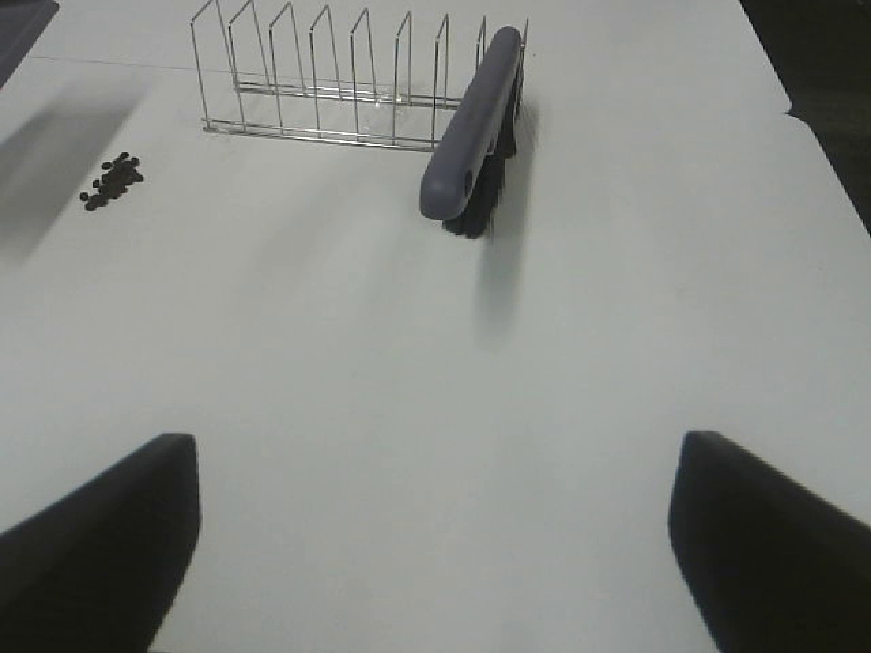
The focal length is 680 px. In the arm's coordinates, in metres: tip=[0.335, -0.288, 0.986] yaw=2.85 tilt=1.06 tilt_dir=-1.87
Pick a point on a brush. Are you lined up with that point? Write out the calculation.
Brush: at (470, 129)
Where the gripper would land, going straight down: below the image
Offset right in the image ≈ 0.030 m
Offset up in the image ≈ 0.313 m
Image right, in the arm's axes = (cos(yaw), sin(yaw)) = (cos(2.85), sin(2.85)) = (-0.958, 0.287)
Image up, in the arm's axes = (-sin(yaw), cos(yaw)) = (-0.287, -0.958)
Move = offset right × image right + offset up × image up = 0.030 × (-0.958, 0.287) + 0.313 × (-0.287, -0.958) = (-0.119, -0.291) m
Goal = tip + move = (0.335, -0.288) + (-0.119, -0.291) = (0.216, -0.579) m
Distance to move = √((-0.119)² + (-0.291)²) = 0.314 m
Lined up (within 0.02 m)? 0.314 ≥ 0.02, so no
